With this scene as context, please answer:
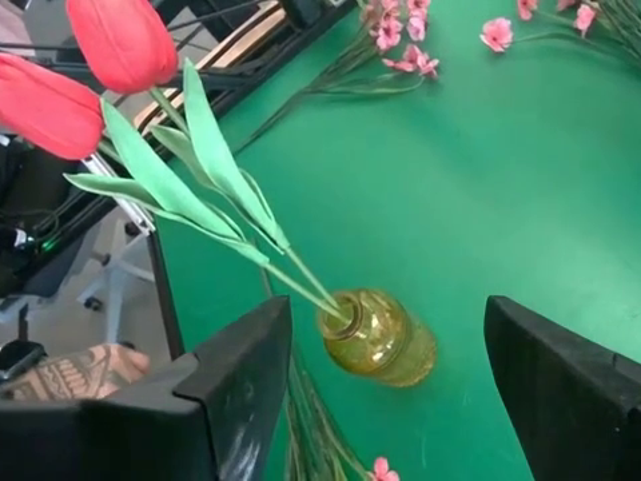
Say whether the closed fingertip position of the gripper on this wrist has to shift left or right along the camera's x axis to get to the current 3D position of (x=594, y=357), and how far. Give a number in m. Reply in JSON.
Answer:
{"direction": "right", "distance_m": 0.028}

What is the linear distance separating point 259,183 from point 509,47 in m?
0.337

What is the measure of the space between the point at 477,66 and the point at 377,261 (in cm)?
24.7

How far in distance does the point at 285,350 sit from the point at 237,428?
31 mm

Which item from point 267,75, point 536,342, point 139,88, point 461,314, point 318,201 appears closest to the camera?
point 536,342

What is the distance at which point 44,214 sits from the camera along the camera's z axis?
777mm

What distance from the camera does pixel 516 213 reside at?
0.379 metres

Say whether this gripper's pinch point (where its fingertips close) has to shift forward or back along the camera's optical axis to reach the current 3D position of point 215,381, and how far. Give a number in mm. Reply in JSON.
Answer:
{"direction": "back", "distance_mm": 43}

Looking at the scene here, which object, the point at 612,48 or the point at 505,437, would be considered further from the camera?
the point at 612,48

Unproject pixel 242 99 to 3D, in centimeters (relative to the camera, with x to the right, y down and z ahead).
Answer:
(-11.9, -21.6, 67.1)

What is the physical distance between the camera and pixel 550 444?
74mm

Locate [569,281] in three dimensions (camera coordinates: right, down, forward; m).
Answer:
(0.202, 0.033, 0.333)

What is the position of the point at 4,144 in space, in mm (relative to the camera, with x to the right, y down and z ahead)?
(-1126, -341, 1608)

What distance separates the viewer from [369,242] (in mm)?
448

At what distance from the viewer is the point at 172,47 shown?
0.590 feet

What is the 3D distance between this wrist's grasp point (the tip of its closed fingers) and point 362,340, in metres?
0.188

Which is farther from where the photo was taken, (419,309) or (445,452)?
(419,309)

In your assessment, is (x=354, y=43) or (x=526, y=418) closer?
(x=526, y=418)

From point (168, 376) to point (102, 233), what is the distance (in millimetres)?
2150

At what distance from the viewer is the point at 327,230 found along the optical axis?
19.02 inches

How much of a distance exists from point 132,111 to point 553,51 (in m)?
0.704

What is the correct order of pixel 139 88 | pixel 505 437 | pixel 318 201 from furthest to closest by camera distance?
pixel 318 201, pixel 505 437, pixel 139 88

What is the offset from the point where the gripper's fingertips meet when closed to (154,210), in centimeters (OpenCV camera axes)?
(-10.0, -3.4, 11.1)

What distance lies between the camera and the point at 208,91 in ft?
2.234

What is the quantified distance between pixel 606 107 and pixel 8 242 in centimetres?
84.8

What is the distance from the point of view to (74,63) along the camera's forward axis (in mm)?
573

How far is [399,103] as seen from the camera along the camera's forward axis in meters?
0.503
